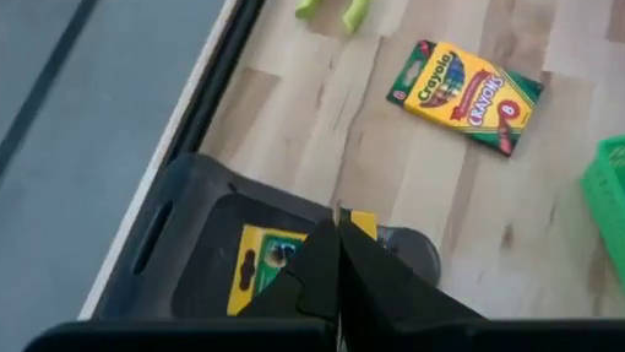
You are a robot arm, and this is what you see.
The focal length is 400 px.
Give the depth of the point at (391, 167) relative to the camera.
about 338 mm
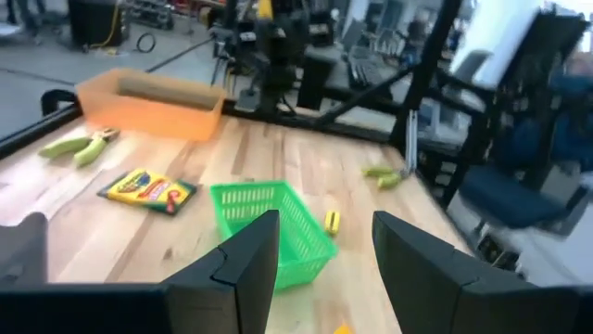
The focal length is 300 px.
Give the depth of the point at (419, 233) relative to the camera.
about 85 mm
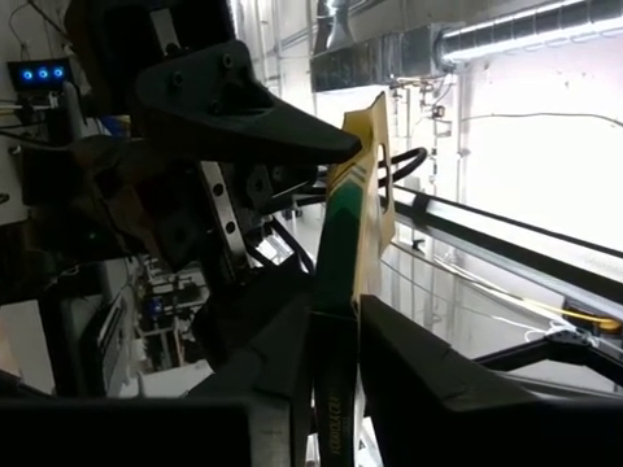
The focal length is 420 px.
Give the depth of the point at (557, 60) relative to the camera.
about 2567 mm
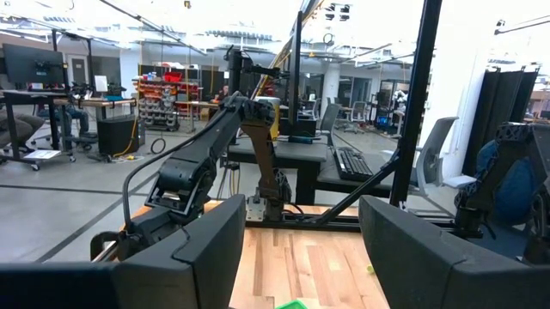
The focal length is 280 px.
Give the depth of the point at (163, 23) relative to the camera.
about 4306 mm
